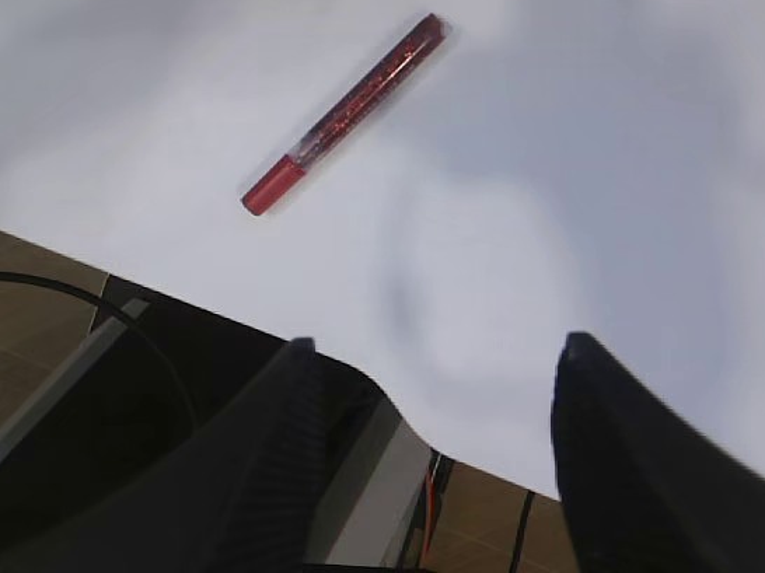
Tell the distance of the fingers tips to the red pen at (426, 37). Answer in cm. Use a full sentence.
The red pen at (426, 37) sits 23.2 cm from the gripper's fingertips.
